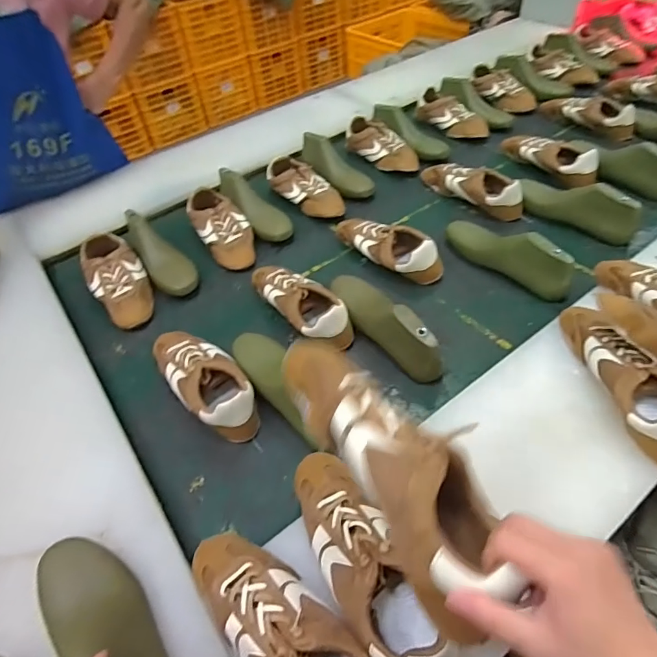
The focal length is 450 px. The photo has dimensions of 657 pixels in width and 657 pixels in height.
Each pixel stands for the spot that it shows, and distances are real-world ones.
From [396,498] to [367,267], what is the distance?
26.66 inches

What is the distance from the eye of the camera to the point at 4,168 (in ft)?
3.486

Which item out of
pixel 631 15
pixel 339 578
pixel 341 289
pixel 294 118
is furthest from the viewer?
pixel 631 15

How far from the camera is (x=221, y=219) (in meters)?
1.015

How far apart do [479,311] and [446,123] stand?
2.419 feet

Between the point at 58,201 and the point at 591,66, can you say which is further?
the point at 591,66

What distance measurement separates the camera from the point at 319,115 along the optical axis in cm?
139.2

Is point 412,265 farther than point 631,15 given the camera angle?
No

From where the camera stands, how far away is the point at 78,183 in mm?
1123

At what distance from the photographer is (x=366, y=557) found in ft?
1.517

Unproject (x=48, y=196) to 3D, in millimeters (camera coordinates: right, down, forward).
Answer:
(-689, -324, 1097)

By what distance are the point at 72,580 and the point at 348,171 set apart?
985 millimetres

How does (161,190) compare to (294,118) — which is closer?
(161,190)

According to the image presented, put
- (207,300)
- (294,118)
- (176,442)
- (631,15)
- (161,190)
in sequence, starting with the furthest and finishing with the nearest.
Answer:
(631,15), (294,118), (161,190), (207,300), (176,442)

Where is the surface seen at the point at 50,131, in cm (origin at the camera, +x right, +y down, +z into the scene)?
(-64.7, -46.0, 104.0)

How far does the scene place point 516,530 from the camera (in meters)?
0.280

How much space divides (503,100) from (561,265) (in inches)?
33.11

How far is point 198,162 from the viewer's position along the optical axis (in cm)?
131.5

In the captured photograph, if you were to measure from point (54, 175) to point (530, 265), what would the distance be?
1.102 m

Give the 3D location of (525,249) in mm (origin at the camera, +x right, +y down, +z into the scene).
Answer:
(360, -145, 814)

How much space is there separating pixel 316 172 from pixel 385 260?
0.368m

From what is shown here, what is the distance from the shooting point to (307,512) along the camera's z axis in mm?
525

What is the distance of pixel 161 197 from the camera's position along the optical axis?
1.233 metres
